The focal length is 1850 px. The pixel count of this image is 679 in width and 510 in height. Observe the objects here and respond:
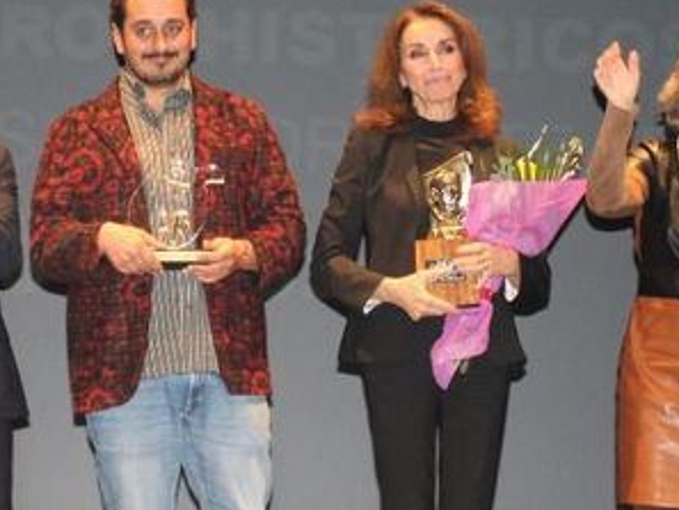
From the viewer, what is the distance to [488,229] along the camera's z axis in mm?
4119

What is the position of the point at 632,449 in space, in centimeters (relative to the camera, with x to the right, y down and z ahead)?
(65, 43, 412)

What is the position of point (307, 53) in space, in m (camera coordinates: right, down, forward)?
(-0.10, -0.60, 5.53)

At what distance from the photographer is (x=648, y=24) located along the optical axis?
560 cm

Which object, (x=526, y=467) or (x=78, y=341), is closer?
(x=78, y=341)

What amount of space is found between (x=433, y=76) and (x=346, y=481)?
1573 millimetres

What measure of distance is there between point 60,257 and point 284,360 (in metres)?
1.44

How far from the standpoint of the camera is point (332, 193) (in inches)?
171

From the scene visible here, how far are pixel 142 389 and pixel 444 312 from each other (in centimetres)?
70

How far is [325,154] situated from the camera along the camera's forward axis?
5.50 m

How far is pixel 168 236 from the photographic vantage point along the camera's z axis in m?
4.09

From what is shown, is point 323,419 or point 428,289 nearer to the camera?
point 428,289

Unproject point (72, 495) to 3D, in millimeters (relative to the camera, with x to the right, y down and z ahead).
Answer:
(-777, 697, 5366)

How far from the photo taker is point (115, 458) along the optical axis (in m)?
4.10

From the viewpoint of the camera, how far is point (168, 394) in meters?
4.15

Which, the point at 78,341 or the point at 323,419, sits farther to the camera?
the point at 323,419

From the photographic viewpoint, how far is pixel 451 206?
4.16 metres

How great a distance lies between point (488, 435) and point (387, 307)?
0.37 meters

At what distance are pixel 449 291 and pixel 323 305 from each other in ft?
4.62

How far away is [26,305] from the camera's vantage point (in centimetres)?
540

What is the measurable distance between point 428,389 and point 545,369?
138cm
